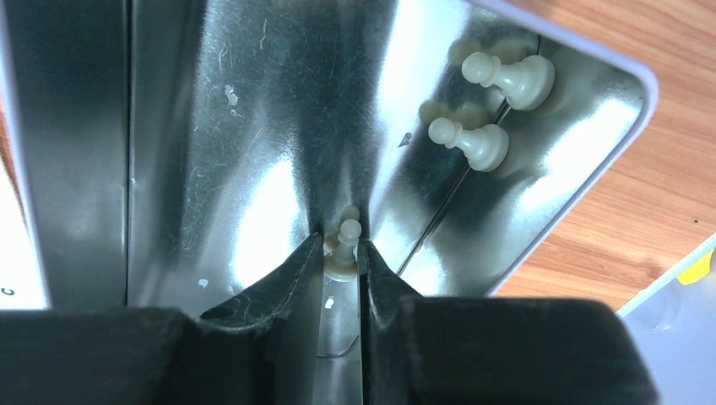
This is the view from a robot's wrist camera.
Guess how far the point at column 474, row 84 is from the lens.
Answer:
around 11.5 centimetres
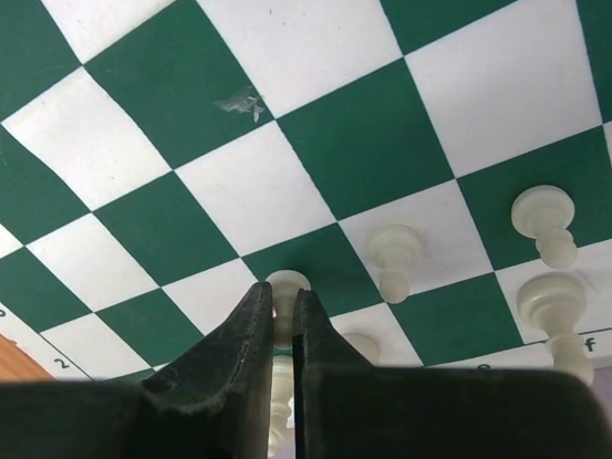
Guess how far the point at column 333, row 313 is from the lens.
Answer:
around 17.1 centimetres
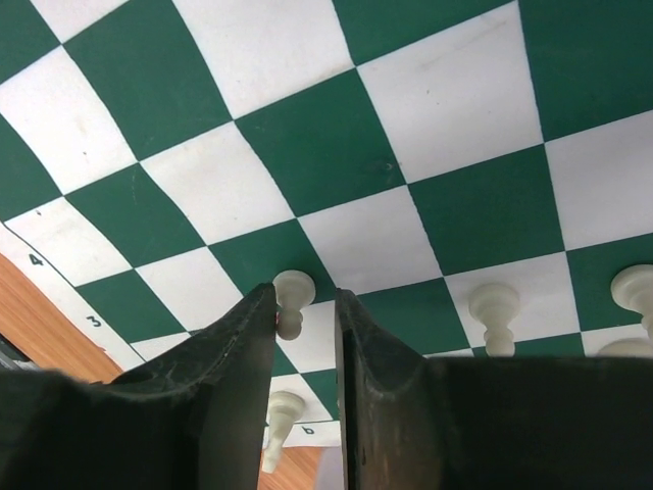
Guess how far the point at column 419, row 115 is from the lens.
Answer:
around 11.4 centimetres
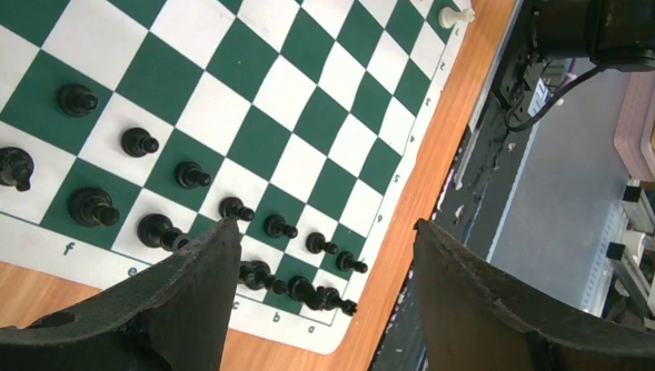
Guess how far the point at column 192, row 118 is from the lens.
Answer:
around 27.2 centimetres
